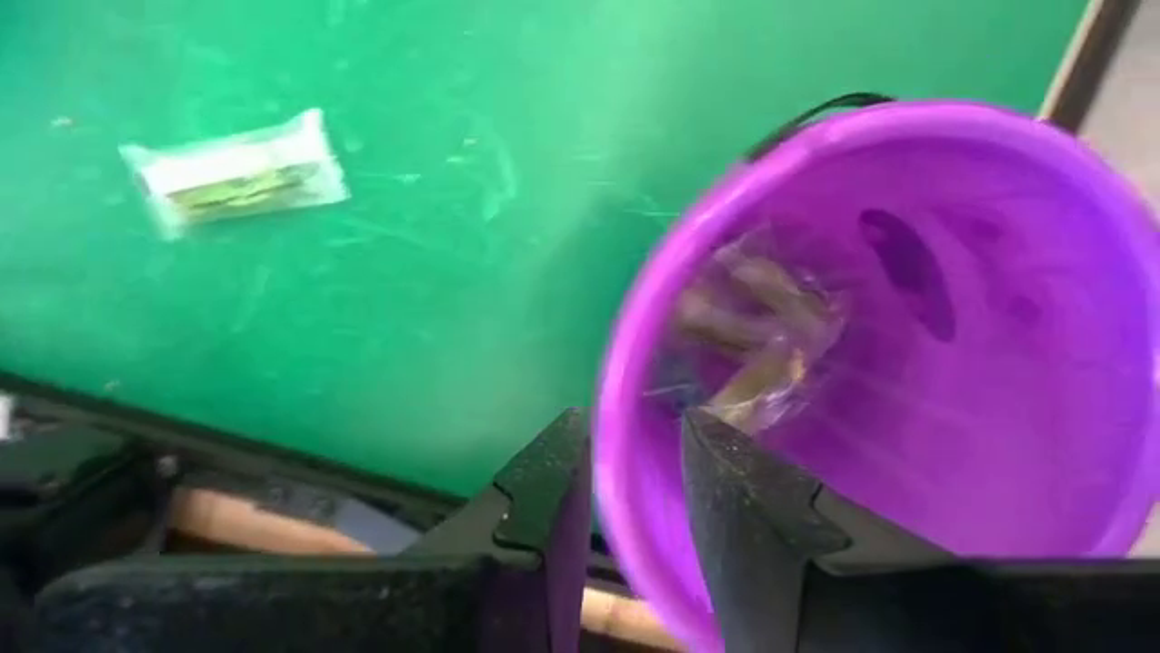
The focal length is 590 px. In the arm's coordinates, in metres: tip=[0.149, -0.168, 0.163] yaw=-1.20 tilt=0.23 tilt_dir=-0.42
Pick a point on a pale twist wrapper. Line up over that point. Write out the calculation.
Pale twist wrapper: pixel (753, 336)
Going straight down, the gripper lands at: (603, 383)
Gap right in the image ≈ 0.088 m
Gap up in the image ≈ -0.012 m (measured in the arm's xy plane; from this camera angle, the point appears above the landing spot)
Image right, in the arm's axes = (cos(yaw), sin(yaw)) = (cos(-1.20), sin(-1.20)) = (0.362, -0.932)
Image up, in the arm's axes = (-sin(yaw), cos(yaw)) = (0.932, 0.362)
Move = gap right * image right + gap up * image up = 0.088 * (0.362, -0.932) + (-0.012) * (0.932, 0.362) = (0.021, -0.086) m
Target = tip + move = (0.149, -0.168) + (0.021, -0.086) = (0.170, -0.254) m
Distance to move = sqrt(0.021^2 + (-0.086)^2) = 0.089 m
Already lined up (within 0.02 m)? 0.089 >= 0.02, so no
